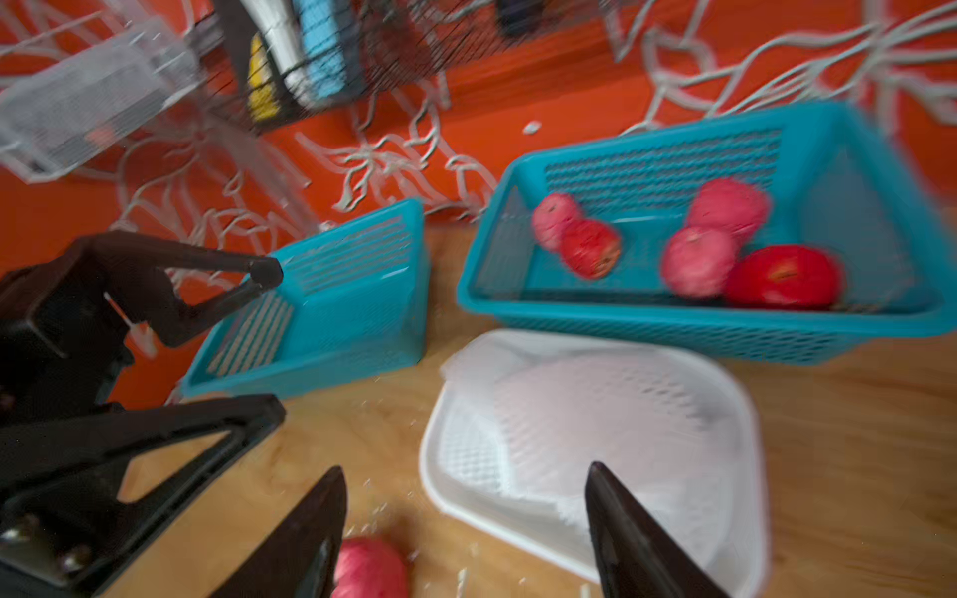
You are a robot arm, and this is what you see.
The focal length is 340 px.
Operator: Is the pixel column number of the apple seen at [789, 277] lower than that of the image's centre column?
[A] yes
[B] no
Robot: [B] no
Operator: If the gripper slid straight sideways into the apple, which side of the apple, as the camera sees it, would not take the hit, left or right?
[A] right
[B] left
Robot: [A] right
